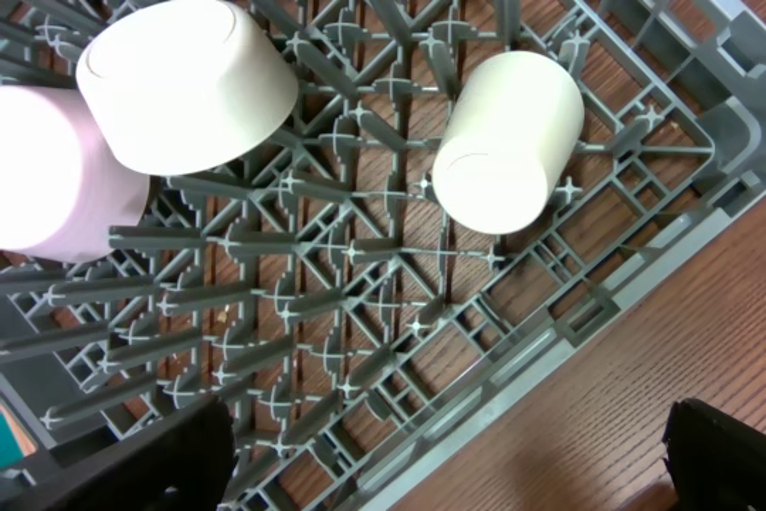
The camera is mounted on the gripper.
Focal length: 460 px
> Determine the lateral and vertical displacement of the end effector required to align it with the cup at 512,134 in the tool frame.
The sideways and vertical offset from the gripper's axis to the cup at 512,134 is 28 millimeters to the right and 34 millimeters up.
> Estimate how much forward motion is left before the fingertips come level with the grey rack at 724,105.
198 millimeters in the pointing direction.
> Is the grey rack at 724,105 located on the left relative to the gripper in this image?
No.
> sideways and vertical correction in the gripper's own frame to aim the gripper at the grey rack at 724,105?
It's 153 millimeters to the right and 40 millimeters up.
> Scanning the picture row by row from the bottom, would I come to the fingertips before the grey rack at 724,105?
Yes.
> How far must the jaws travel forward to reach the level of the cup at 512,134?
141 millimeters more.
